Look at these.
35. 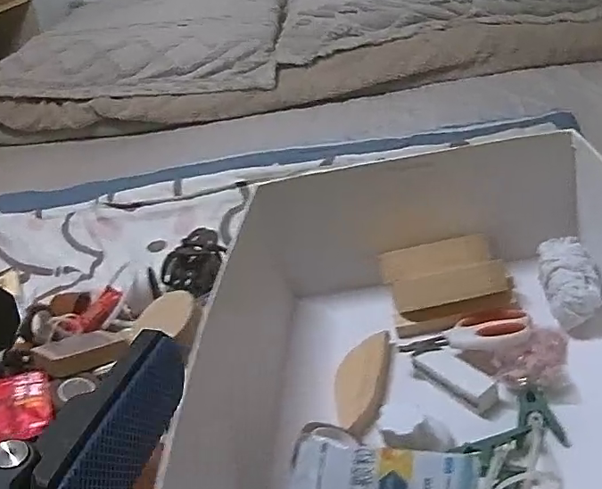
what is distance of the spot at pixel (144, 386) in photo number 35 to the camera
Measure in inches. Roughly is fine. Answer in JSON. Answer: {"value_in": 4}
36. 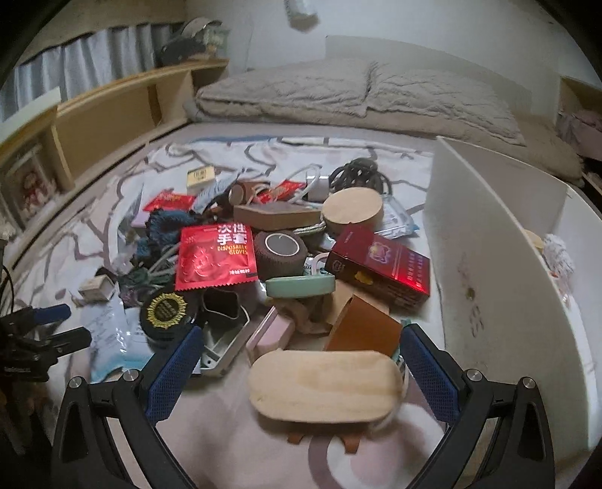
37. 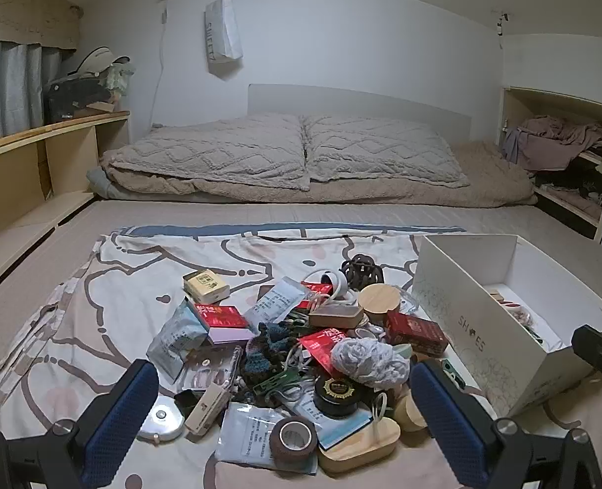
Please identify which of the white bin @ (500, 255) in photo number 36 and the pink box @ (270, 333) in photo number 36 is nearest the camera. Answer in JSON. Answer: {"value": "white bin"}
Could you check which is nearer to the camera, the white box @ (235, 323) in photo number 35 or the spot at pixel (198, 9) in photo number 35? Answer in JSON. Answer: {"value": "white box @ (235, 323) in photo number 35"}
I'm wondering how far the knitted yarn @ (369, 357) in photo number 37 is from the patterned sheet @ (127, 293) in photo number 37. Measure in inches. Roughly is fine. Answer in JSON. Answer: {"value_in": 16}
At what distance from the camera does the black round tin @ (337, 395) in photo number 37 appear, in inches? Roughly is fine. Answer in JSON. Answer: {"value_in": 11}
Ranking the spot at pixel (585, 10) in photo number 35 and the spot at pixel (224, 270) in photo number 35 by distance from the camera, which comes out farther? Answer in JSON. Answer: {"value": "spot at pixel (585, 10) in photo number 35"}
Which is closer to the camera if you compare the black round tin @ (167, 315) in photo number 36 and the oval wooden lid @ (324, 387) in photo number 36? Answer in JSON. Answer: {"value": "oval wooden lid"}
